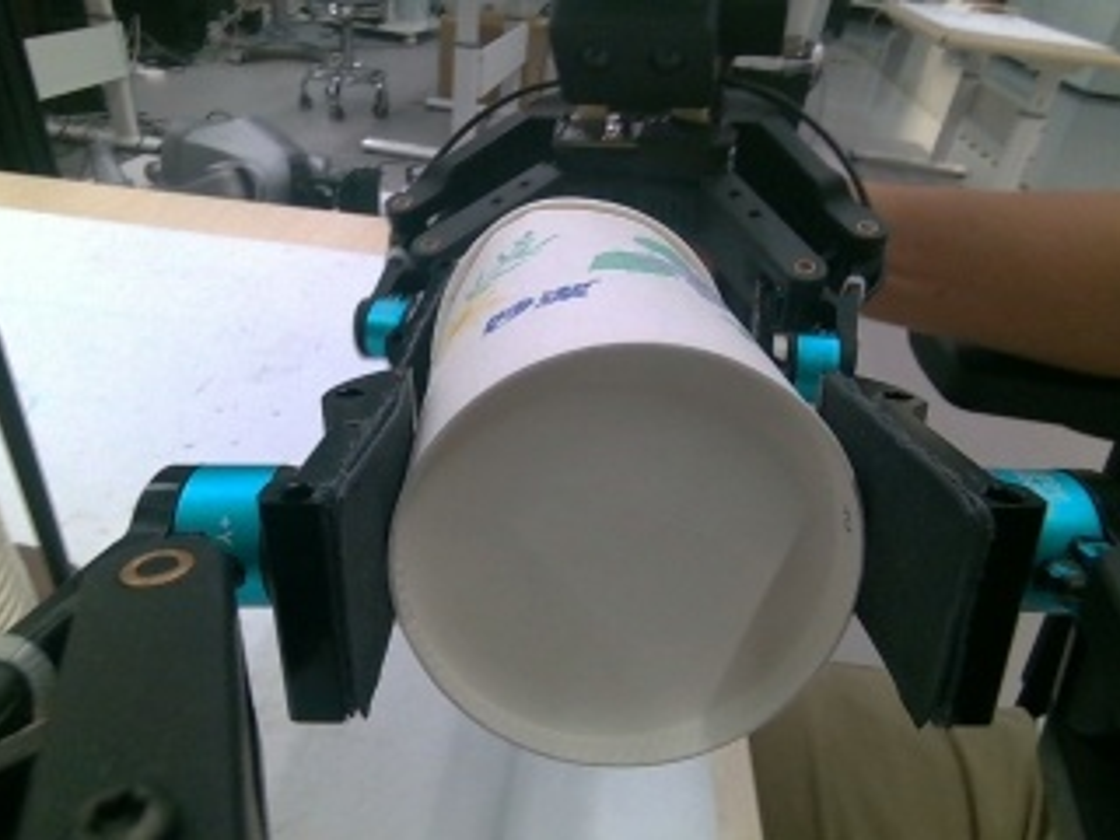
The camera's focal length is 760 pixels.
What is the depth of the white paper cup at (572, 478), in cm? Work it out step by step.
Real span ≈ 5.0 cm
Endpoints: (417, 444), (858, 543)
Apparent span = √((858 - 417)² + (543 - 444)²) = 452 px
Depth = focal length · real span / apparent span = 760 · 5.0 / 452 = 8.4 cm
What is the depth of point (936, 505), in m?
0.077
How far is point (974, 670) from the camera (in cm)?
7.6
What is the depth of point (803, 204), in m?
0.193
